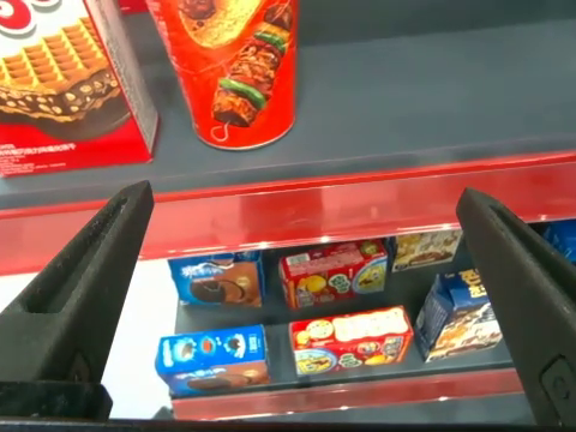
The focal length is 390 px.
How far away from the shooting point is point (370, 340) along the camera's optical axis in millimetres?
484

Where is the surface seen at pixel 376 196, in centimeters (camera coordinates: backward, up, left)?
(-21.9, 1.1, -4.9)

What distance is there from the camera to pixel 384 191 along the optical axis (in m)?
0.22

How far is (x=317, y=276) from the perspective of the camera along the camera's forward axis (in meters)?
0.55

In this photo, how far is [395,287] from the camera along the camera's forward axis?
2.014 ft

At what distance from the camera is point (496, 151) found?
22.0 centimetres

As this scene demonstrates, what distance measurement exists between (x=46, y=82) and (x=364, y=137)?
0.557 ft

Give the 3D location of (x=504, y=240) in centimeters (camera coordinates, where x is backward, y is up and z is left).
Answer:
(-10.1, -0.6, -5.5)

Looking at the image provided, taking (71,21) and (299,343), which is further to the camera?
(299,343)

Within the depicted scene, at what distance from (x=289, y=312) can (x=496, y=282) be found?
507 millimetres

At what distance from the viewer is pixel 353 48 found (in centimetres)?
30.1

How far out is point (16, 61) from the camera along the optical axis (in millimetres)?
177

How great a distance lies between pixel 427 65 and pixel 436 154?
0.310 ft

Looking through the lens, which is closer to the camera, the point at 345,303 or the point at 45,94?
the point at 45,94

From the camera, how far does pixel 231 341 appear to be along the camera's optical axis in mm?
482

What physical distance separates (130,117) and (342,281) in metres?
0.42

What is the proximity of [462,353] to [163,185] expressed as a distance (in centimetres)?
48.2

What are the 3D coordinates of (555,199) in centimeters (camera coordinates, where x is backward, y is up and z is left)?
(-22.6, 0.9, -15.1)

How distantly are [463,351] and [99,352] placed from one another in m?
0.54

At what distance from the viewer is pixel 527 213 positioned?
230 mm

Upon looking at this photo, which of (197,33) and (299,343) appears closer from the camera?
(197,33)

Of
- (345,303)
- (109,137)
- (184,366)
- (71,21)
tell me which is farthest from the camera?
(345,303)

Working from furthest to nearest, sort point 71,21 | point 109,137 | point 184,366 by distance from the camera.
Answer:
point 184,366 → point 109,137 → point 71,21
